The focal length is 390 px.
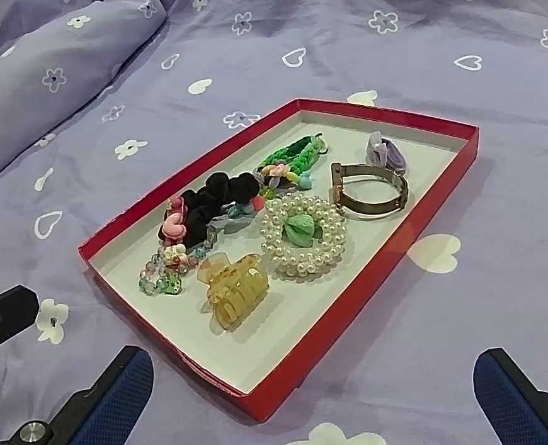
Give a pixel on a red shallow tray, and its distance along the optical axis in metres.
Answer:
(439, 182), 0.250 metres

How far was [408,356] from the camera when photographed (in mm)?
180

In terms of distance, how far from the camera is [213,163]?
0.370 meters

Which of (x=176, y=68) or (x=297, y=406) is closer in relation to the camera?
(x=297, y=406)

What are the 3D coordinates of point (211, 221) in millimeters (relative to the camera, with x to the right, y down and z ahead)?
(-52, -1, 322)

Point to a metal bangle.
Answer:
[367,189]

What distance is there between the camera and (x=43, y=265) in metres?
0.319

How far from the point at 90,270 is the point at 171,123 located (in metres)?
0.245

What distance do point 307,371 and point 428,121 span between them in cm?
25.6

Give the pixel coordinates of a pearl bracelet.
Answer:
(302, 240)

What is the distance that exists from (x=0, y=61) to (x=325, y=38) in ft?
1.889

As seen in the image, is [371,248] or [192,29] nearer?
[371,248]

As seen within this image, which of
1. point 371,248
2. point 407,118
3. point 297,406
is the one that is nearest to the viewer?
point 297,406

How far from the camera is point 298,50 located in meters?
0.522

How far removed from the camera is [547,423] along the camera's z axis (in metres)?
0.061

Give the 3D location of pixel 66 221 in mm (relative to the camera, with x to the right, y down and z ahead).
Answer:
(-214, -2, 358)

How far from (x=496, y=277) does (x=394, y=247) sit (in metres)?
0.067

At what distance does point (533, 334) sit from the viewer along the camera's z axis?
16.8 cm

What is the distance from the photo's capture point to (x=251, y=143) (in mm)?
393

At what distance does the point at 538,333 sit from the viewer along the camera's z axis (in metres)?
0.167

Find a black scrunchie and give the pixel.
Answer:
[215, 200]
